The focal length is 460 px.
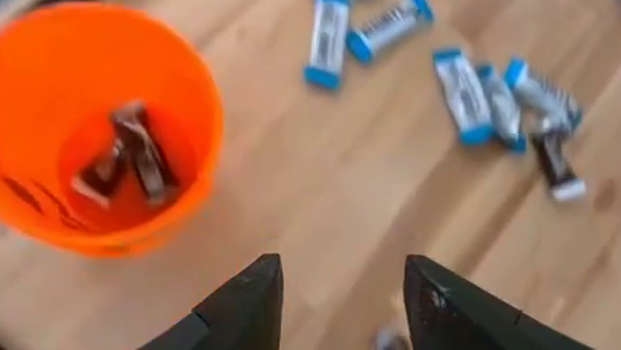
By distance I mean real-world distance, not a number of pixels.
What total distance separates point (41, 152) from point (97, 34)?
101mm

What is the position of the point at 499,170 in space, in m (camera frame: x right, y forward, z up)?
(0.180, 0.434, 0.004)

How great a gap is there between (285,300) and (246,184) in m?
0.102

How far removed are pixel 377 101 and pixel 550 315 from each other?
0.829 ft

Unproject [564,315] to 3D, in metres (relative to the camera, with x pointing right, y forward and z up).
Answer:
(0.235, 0.413, -0.130)

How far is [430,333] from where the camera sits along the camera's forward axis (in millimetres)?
88

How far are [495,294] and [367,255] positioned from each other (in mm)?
124

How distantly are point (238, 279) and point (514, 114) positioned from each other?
0.404m

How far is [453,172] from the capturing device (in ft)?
1.391

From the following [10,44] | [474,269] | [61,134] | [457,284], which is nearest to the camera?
[457,284]

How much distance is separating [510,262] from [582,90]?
7.90 inches

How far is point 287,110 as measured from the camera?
407 millimetres

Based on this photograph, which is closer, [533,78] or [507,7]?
[533,78]

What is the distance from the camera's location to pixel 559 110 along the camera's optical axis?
1.456 feet

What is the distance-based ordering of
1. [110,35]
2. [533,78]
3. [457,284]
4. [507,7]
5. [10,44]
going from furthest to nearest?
[507,7] → [533,78] → [110,35] → [10,44] → [457,284]

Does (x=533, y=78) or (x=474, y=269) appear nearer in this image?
(x=474, y=269)

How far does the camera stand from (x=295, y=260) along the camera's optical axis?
37.9 cm

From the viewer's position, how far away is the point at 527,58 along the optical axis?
468 mm

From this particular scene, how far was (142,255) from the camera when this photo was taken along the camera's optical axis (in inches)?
14.07

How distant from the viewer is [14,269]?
0.337 metres

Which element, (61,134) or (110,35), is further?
(61,134)

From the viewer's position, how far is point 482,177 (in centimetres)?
42.9

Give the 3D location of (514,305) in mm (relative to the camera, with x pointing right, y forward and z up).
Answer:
(185, 406, -119)
